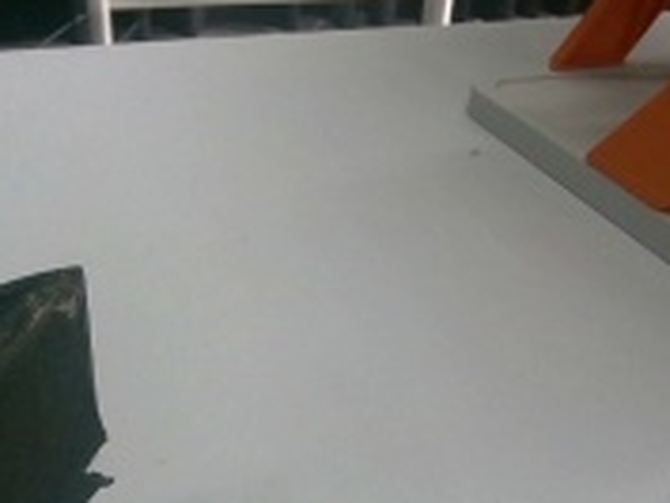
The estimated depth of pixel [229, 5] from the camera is 1.644 meters.
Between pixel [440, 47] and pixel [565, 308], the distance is 0.219 meters.
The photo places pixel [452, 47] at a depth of 0.411 meters.
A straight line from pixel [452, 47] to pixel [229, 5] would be 1.318 meters long.
